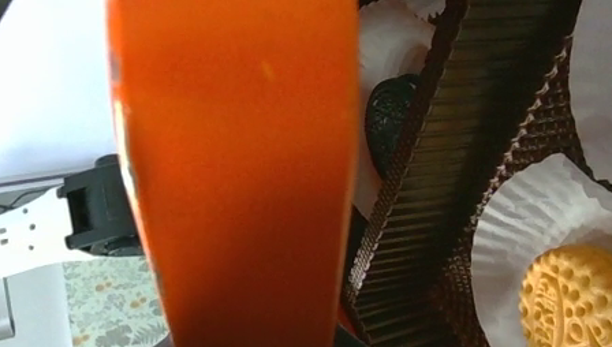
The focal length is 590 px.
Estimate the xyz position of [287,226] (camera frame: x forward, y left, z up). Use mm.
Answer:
(67, 2, -6)

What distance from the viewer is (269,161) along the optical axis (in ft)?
0.204

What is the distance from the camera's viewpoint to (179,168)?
61 millimetres

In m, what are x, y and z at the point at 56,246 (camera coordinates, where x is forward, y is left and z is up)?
(0.503, 0.220, -0.064)

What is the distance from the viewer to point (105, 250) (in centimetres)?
51.6

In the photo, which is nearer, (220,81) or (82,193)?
(220,81)

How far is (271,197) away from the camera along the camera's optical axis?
0.065 metres

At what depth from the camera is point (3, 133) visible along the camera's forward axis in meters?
0.802

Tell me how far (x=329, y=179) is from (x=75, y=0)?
72.6cm

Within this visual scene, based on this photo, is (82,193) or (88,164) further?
(88,164)

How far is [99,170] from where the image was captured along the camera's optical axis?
51.4cm

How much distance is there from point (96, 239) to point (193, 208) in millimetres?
468

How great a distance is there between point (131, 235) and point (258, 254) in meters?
0.459

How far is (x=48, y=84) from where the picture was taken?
0.771 meters

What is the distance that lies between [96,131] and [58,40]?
166mm

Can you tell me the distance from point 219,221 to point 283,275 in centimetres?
1.1

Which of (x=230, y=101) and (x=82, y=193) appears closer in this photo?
(x=230, y=101)

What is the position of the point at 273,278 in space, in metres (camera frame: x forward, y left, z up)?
(0.071, 0.004, -0.013)

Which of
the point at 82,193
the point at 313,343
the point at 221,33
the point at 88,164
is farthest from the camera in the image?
the point at 88,164

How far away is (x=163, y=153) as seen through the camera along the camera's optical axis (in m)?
0.060

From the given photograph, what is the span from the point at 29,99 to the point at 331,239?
2.657ft

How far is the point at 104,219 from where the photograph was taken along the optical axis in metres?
0.502

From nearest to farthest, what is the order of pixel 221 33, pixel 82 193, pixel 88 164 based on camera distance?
pixel 221 33 < pixel 82 193 < pixel 88 164
